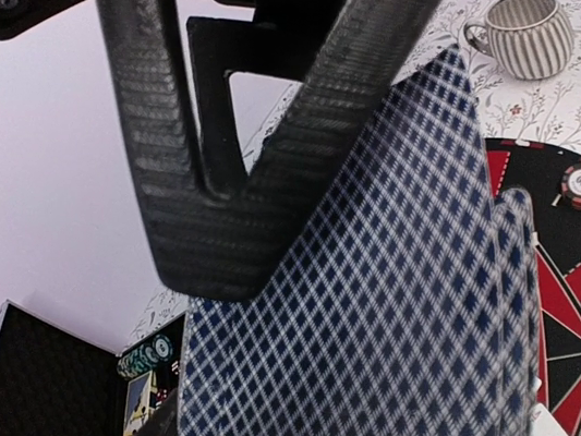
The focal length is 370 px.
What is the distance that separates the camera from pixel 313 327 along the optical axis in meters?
0.066

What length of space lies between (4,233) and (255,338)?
22.62 inches

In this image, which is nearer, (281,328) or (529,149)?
(281,328)

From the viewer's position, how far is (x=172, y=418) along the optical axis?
0.072 m

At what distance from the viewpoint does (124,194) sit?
0.566 meters

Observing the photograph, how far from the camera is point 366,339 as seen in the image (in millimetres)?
60

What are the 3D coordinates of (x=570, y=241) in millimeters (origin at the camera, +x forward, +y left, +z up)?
(242, -226, -19)

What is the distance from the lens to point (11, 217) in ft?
1.496

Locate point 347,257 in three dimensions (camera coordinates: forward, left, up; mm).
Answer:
(66, -10, -7)

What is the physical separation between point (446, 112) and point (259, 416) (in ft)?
0.223

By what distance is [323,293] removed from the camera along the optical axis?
0.217 ft

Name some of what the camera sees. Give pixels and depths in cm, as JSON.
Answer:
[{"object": "deck", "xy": [397, 322], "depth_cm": 5.8}]

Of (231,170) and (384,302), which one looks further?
(231,170)

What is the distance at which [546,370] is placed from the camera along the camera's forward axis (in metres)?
0.210

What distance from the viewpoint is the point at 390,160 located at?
0.065 m

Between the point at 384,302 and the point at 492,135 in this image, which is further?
the point at 492,135

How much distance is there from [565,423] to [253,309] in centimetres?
25.5

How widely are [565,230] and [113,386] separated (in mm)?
605
